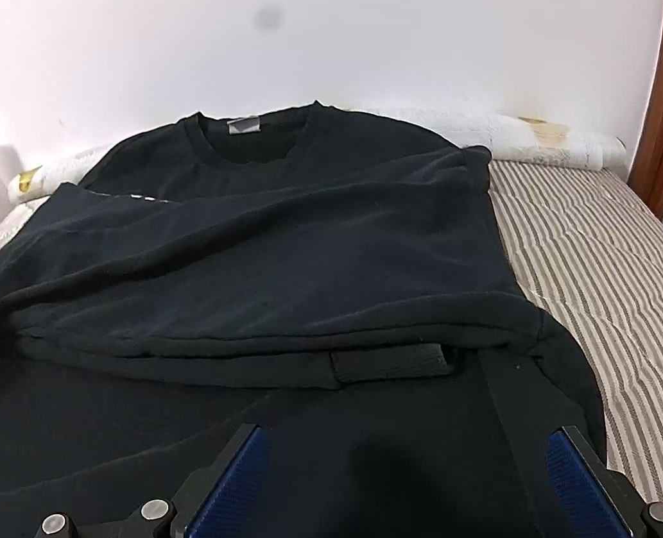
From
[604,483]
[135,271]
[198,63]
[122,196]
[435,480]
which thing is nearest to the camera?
[604,483]

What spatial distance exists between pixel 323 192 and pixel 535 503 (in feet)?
0.76

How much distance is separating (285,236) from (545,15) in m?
0.40

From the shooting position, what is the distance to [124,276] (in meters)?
0.26

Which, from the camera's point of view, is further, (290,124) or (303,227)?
(290,124)

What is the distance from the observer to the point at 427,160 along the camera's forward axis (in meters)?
0.34

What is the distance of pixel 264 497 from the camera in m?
0.14

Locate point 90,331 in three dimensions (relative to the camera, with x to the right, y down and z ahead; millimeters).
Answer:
(-164, 35, 229)

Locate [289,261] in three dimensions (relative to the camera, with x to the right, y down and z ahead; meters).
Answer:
(-0.026, -0.005, 0.246)

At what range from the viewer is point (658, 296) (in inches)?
8.61

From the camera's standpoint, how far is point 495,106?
0.43 meters

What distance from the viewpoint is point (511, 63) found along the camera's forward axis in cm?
39.9

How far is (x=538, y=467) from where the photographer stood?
130mm

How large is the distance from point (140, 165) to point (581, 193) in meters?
0.49

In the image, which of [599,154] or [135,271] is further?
[599,154]

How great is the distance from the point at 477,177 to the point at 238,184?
0.731 feet

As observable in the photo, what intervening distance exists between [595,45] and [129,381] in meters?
0.57

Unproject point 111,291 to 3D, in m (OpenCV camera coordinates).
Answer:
(-0.159, 0.010, 0.255)

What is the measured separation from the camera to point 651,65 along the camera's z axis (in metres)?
0.35

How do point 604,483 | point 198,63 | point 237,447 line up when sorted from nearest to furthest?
1. point 604,483
2. point 237,447
3. point 198,63

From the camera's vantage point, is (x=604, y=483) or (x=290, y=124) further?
(x=290, y=124)

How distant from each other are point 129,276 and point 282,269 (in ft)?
0.38

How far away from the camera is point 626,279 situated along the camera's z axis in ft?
0.77
